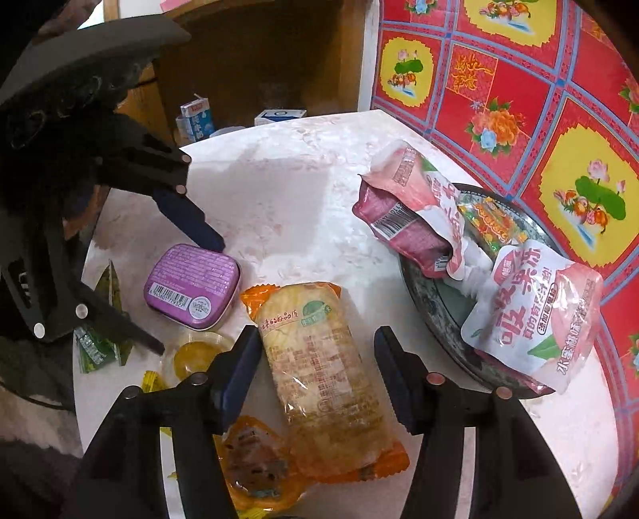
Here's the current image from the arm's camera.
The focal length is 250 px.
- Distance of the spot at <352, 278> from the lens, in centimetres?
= 14.8
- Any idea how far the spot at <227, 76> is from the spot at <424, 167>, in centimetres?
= 66.8
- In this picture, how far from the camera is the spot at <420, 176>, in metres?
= 0.115
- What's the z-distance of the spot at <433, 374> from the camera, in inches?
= 3.0
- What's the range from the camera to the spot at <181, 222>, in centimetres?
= 13.6
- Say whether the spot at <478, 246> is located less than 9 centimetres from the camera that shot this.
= no
